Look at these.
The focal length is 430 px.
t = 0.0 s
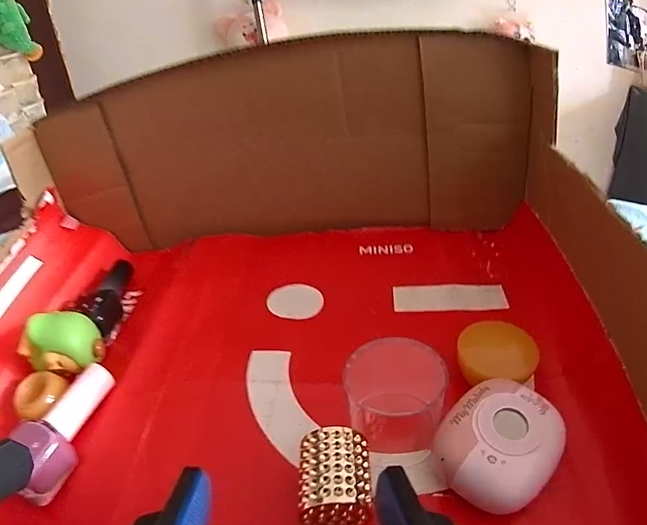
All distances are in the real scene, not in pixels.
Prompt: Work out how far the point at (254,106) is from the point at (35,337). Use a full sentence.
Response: The point at (254,106) and the point at (35,337) sit about 186mm from each other.

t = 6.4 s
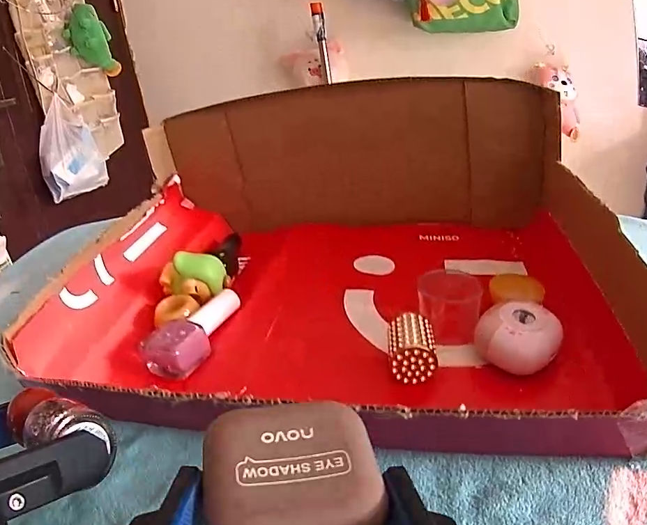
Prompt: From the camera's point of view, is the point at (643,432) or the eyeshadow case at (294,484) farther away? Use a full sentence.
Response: Of the eyeshadow case at (294,484) and the point at (643,432), the one with the larger depth is the point at (643,432).

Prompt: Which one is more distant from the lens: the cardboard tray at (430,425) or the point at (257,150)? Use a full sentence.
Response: Depth comparison of the cardboard tray at (430,425) and the point at (257,150): the farther is the point at (257,150).

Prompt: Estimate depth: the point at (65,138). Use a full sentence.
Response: The point at (65,138) lies at roughly 975mm from the camera.

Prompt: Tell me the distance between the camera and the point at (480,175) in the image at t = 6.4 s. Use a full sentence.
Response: The camera is separated from the point at (480,175) in the image at t = 6.4 s by 356mm.

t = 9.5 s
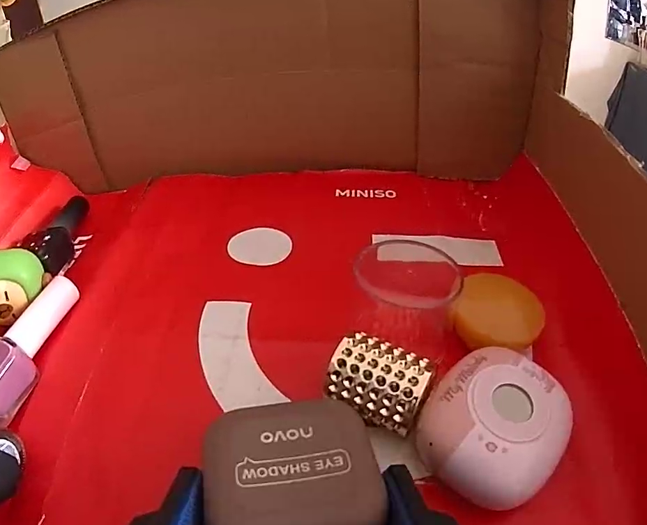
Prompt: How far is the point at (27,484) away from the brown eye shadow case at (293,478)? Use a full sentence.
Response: Between the point at (27,484) and the brown eye shadow case at (293,478), the distance is 103mm.

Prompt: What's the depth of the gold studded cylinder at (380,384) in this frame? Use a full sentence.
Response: The gold studded cylinder at (380,384) lies at roughly 122mm from the camera.

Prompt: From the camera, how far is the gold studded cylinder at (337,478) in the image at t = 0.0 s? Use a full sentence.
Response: The estimated depth of the gold studded cylinder at (337,478) in the image at t = 0.0 s from the camera is 123mm.

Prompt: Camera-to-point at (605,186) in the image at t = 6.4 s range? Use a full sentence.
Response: Looking through the camera, the point at (605,186) in the image at t = 6.4 s is about 1270mm away.

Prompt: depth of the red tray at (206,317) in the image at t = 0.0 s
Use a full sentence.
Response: The camera is separated from the red tray at (206,317) in the image at t = 0.0 s by 235mm.

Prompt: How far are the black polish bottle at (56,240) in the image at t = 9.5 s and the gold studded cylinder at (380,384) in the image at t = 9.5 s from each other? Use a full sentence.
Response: In the real scene, the black polish bottle at (56,240) in the image at t = 9.5 s and the gold studded cylinder at (380,384) in the image at t = 9.5 s are separated by 193mm, point to point.

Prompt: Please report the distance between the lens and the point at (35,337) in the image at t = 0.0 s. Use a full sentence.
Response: The camera's distance to the point at (35,337) in the image at t = 0.0 s comes out to 185mm.

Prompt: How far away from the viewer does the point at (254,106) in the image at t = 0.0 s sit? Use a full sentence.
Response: The point at (254,106) in the image at t = 0.0 s lies at roughly 258mm from the camera.

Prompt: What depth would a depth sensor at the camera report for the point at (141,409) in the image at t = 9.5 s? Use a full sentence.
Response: The range from the camera to the point at (141,409) in the image at t = 9.5 s is 137mm.

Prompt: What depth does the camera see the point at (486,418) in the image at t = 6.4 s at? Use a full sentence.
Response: The estimated depth of the point at (486,418) in the image at t = 6.4 s from the camera is 140mm.

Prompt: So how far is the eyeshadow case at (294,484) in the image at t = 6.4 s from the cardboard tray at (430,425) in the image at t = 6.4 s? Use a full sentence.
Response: distance from the eyeshadow case at (294,484) in the image at t = 6.4 s to the cardboard tray at (430,425) in the image at t = 6.4 s is roughly 78mm

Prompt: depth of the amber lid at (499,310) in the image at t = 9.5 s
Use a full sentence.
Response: The camera sees the amber lid at (499,310) in the image at t = 9.5 s at a depth of 150mm.

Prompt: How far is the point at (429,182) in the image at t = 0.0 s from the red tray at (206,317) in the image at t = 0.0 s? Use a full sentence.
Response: A string stretched from the point at (429,182) in the image at t = 0.0 s to the red tray at (206,317) in the image at t = 0.0 s would measure 163mm.

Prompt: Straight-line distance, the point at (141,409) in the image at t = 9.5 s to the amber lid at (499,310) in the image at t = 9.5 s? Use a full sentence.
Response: The direct distance between the point at (141,409) in the image at t = 9.5 s and the amber lid at (499,310) in the image at t = 9.5 s works out to 137mm.

